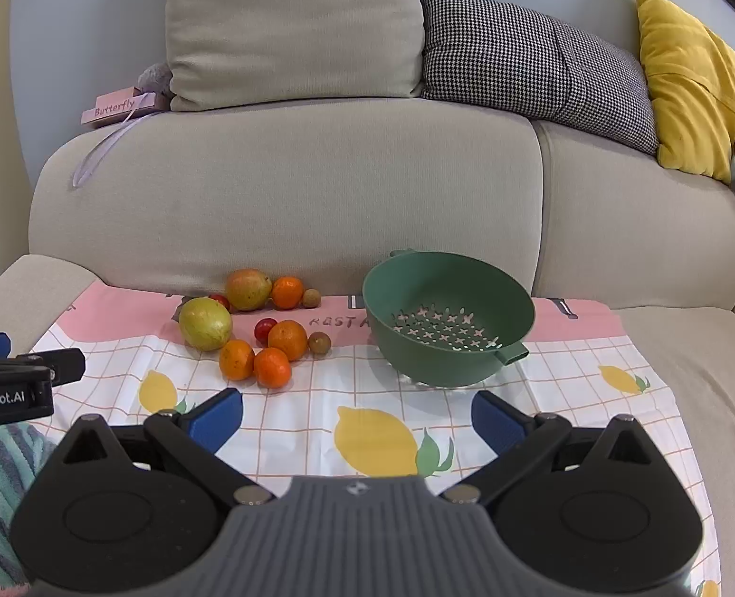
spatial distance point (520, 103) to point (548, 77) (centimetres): 6.8
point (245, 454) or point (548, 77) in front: point (245, 454)
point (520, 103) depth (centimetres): 44.7
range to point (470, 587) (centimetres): 3.4
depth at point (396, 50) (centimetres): 42.5
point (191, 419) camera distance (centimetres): 9.3
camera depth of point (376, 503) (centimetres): 5.3
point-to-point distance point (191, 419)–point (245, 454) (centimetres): 23.7
